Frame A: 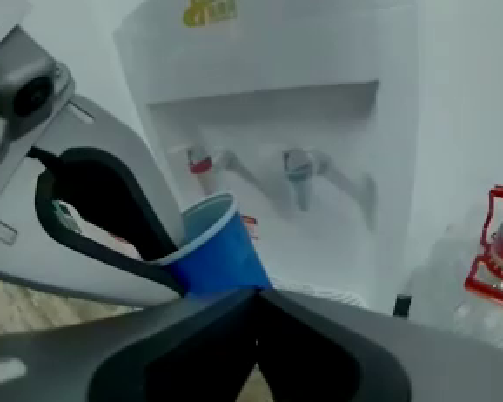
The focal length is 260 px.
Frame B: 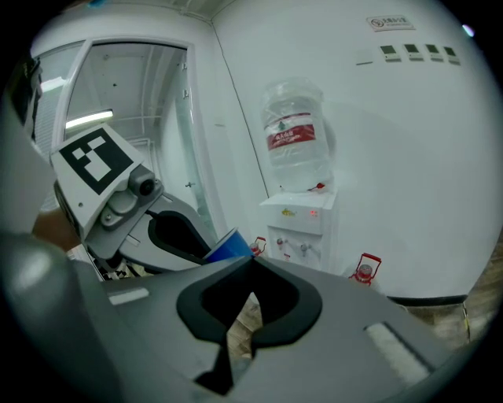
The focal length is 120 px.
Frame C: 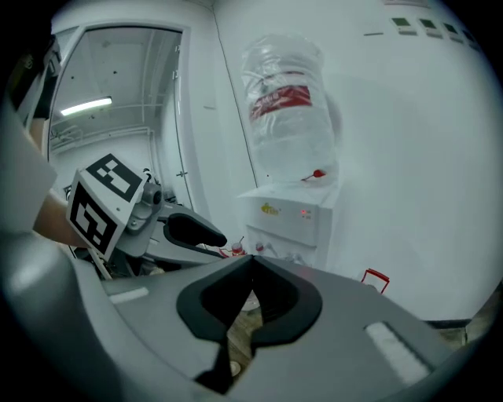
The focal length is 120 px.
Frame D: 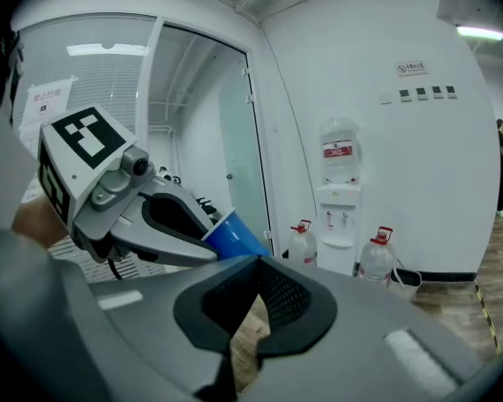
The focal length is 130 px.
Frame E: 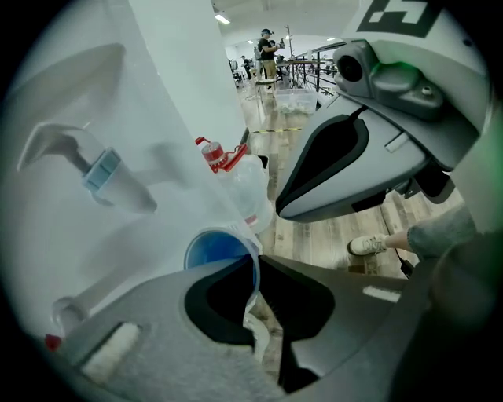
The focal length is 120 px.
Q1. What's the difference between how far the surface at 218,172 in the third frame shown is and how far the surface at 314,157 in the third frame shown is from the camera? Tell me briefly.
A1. That's about 54.8 cm.

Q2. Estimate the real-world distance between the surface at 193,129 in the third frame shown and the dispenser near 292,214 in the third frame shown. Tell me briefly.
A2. I get 80.1 cm.

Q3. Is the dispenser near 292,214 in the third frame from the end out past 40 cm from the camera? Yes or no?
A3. No.

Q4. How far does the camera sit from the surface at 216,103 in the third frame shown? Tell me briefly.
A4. The camera is 72.8 cm from the surface at 216,103 in the third frame shown.

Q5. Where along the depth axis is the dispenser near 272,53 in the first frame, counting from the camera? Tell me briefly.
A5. The depth is 17.6 cm.

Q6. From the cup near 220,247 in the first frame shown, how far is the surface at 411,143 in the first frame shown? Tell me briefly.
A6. Estimated: 15.7 cm.

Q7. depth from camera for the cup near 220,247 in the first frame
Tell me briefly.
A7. It's 14.1 cm away.

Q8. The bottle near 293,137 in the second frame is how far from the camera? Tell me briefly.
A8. 36.7 cm or so.

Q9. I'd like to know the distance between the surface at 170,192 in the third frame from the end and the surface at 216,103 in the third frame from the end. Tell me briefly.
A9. Estimated: 273.3 cm.

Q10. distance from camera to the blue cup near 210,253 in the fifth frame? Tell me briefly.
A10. 12.1 cm or so.

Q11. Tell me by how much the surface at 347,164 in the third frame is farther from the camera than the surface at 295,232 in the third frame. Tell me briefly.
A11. 8.2 cm, approximately.

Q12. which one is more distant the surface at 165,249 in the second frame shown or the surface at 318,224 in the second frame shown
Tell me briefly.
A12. I'd go with the surface at 318,224 in the second frame shown.

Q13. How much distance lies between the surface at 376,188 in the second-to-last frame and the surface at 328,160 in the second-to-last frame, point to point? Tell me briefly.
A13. Best guess: 45.6 cm.

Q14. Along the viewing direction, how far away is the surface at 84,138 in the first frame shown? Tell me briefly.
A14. I'd estimate 11.0 cm.

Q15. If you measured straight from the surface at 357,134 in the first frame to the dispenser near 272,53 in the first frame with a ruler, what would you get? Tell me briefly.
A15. Looks like 10.1 cm.

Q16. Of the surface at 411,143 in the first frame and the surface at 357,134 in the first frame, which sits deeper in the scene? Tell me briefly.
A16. My answer is the surface at 357,134 in the first frame.

